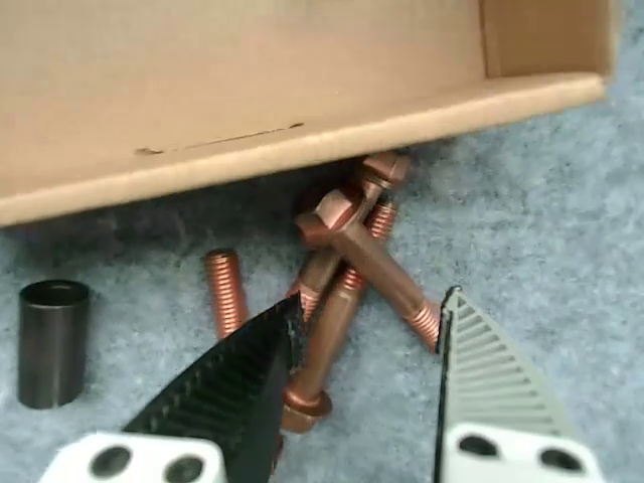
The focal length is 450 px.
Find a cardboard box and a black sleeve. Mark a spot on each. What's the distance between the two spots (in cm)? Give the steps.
Cardboard box: pixel (252, 81), depth ≈ 12.2 cm
Black sleeve: pixel (52, 342), depth ≈ 12.8 cm
Offset across the image ≈ 9.1 cm
Depth offset = 12.8 - 12.2 = 0.6 cm
Total distance = √(offset across the image² + depth offset²) = √(9.1² + 0.6²) = 9.1 cm
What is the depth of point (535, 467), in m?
0.07
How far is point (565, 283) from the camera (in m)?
0.14
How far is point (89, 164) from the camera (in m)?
0.12
